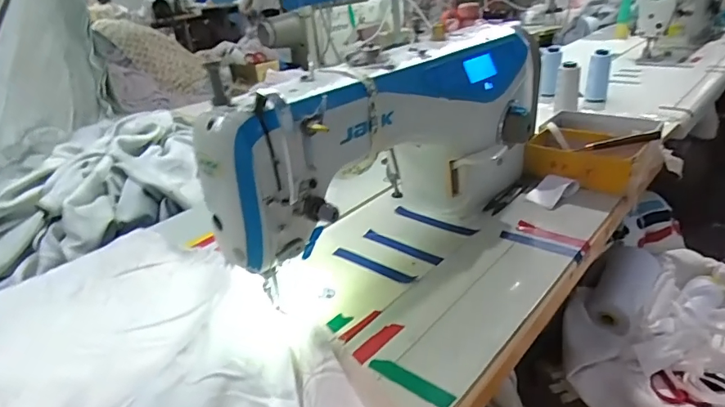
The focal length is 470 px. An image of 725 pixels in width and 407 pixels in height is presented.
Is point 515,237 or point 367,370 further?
point 515,237

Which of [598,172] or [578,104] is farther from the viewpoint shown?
[578,104]

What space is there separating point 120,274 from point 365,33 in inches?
53.83

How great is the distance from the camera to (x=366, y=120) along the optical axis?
0.448 m

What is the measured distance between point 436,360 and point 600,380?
1.189 ft

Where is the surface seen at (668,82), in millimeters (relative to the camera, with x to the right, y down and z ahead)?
(767, -303, 1168)

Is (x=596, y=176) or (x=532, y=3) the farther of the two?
(x=532, y=3)

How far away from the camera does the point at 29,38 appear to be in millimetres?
1236

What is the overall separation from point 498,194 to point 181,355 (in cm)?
45.4

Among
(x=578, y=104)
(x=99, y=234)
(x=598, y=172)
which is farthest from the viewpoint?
(x=578, y=104)

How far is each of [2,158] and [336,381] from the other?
42.99 inches

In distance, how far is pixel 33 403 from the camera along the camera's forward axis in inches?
15.67

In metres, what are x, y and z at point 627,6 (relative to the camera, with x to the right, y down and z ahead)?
(0.952, -0.710, 1.672)

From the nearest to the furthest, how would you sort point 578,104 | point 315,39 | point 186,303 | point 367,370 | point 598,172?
point 367,370 < point 186,303 < point 598,172 < point 578,104 < point 315,39

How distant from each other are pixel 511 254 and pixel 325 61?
3.651 ft

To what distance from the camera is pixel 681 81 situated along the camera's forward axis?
1171 mm

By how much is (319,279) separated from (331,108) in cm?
20.5

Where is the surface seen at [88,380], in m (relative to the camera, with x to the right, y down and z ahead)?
(-0.246, 0.159, 0.418)

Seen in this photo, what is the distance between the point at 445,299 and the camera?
0.480 metres

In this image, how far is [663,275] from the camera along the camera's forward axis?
2.690ft

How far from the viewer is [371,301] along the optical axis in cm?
48.9

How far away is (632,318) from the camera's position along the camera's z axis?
2.428ft

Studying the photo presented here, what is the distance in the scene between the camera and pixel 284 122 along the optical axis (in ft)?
1.220
